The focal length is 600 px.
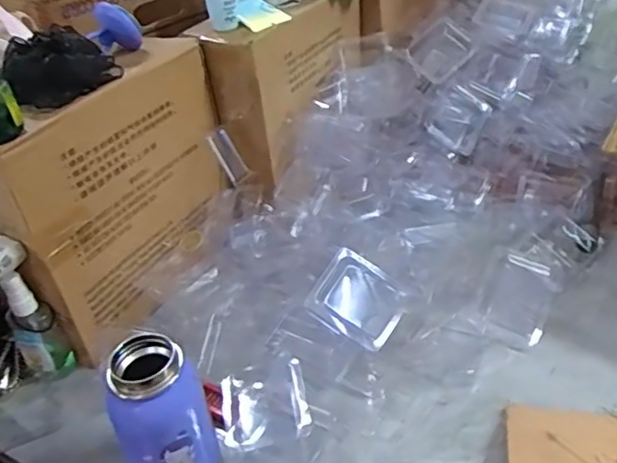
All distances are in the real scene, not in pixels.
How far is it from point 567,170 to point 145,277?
572mm

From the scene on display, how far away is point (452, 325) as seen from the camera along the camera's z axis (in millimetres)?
673

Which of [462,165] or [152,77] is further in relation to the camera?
[462,165]

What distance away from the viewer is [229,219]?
2.649ft

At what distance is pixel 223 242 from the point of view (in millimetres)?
749

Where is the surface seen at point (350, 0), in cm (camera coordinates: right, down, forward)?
(6.0, -33.5, 85.9)

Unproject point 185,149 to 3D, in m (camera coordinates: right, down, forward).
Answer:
(-0.149, -0.100, 0.732)

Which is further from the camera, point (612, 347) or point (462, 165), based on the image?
point (462, 165)

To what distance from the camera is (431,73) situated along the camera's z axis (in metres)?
0.848

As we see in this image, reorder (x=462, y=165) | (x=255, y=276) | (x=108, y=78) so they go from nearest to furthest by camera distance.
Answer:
1. (x=108, y=78)
2. (x=255, y=276)
3. (x=462, y=165)

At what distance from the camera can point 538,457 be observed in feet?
1.598

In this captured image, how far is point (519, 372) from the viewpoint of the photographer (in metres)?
0.604

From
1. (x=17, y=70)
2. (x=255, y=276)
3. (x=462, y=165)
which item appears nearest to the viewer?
(x=17, y=70)

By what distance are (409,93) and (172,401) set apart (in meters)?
0.556

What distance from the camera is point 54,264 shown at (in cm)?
60.9

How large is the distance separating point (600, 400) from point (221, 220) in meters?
0.486

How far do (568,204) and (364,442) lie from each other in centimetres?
44.8

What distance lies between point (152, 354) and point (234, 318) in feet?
0.735

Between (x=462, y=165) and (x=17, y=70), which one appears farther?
(x=462, y=165)

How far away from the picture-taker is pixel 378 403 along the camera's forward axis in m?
0.600

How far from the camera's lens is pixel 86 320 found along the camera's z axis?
2.158ft

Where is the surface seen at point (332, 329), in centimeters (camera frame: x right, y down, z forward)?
(2.6, 10.2, 63.6)

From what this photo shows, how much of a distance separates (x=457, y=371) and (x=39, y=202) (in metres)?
0.445
